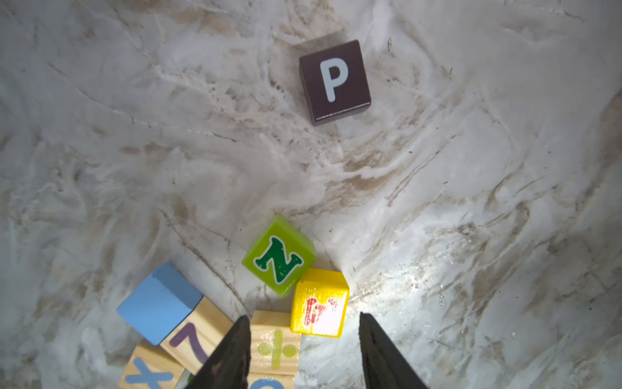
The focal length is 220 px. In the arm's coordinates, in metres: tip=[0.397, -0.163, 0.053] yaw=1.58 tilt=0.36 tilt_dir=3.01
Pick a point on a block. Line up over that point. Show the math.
Block: at (279, 257)
Spot straight below the gripper: (305, 298)
Offset right in the picture ≈ -0.014 m
Offset up in the picture ≈ 0.022 m
Picture right, in the arm's axes = (cos(yaw), sin(yaw)) = (cos(1.58), sin(1.58)) = (-0.009, 1.000)
Picture up, in the arm's axes = (-sin(yaw), cos(yaw)) = (-1.000, -0.009)
Move = offset right × picture right + offset up × picture up = -0.014 × (-0.009, 1.000) + 0.022 × (-1.000, -0.009) = (-0.022, -0.014) m
New position = tip + move = (0.397, -0.163) + (-0.022, -0.014) = (0.375, -0.177) m
Length of the move = √((-0.022)² + (-0.014)²) = 0.026 m
Lined up already (within 0.02 m)? 0.026 ≥ 0.02, so no
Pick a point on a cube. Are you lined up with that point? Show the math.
Cube: at (333, 77)
Spot straight below the gripper: (305, 298)
Offset right in the picture ≈ 0.014 m
Offset up in the picture ≈ 0.105 m
Picture right, in the arm's axes = (cos(yaw), sin(yaw)) = (cos(1.58), sin(1.58)) = (-0.009, 1.000)
Picture up, in the arm's axes = (-sin(yaw), cos(yaw)) = (-1.000, -0.009)
Move = offset right × picture right + offset up × picture up = 0.014 × (-0.009, 1.000) + 0.105 × (-1.000, -0.009) = (-0.105, 0.013) m
New position = tip + move = (0.397, -0.163) + (-0.105, 0.013) = (0.292, -0.150) m
Length of the move = √((-0.105)² + 0.013²) = 0.106 m
Lined up (within 0.02 m)? 0.106 ≥ 0.02, so no
